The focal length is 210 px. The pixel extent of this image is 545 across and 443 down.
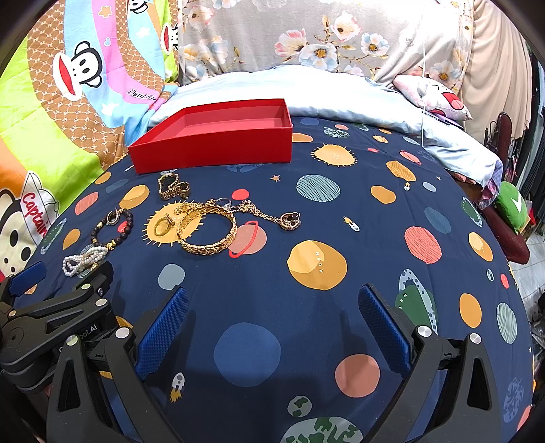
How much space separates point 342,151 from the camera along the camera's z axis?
0.305 meters

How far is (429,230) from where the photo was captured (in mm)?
185

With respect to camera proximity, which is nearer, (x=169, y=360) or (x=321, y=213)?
(x=169, y=360)

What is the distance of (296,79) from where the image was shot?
0.828 metres

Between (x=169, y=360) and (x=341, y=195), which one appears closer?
(x=169, y=360)

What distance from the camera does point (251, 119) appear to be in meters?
0.428

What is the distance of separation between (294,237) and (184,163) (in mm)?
191

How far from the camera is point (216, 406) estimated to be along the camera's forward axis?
0.088 m

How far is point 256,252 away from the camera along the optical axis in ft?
0.563

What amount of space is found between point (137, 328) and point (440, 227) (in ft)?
0.920

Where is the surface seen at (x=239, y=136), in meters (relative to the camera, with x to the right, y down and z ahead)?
(-0.041, -0.115, 0.240)

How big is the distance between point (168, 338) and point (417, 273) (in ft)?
0.614

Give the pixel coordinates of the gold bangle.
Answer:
(208, 232)

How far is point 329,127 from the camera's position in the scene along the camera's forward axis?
402 mm

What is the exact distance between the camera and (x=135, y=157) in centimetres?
25.0

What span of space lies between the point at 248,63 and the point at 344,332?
130.6 cm

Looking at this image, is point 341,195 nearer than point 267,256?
No

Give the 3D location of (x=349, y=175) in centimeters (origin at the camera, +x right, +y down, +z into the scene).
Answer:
(9.8, -6.9, 25.4)
